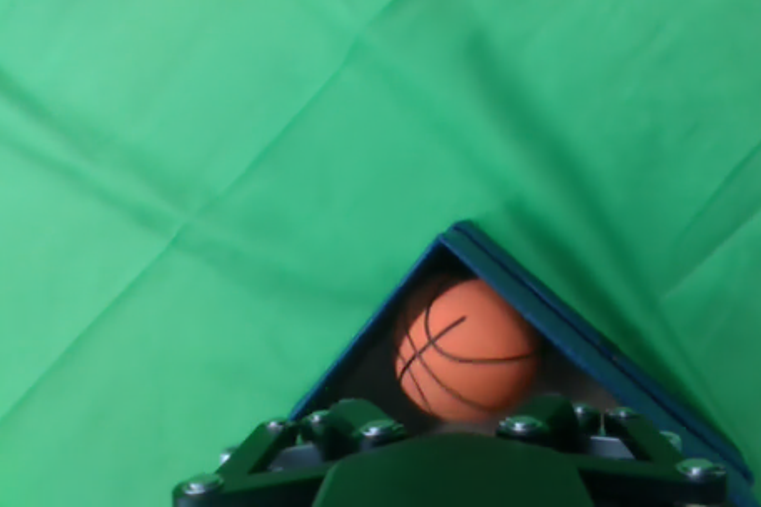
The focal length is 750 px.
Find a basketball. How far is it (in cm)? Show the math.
Pixel: (468, 351)
Edge pixels: (404, 389), (526, 323)
Size in the image = sqrt((526 - 404)^2 + (389 - 323)^2) = 139 px
Real size ≈ 5.4 cm
Distance = focal length * real size / size in the image = 750 * 5.4 / 139 = 29.1 cm
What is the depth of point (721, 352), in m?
0.329
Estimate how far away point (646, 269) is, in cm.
33.3
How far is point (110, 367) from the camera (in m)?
0.369
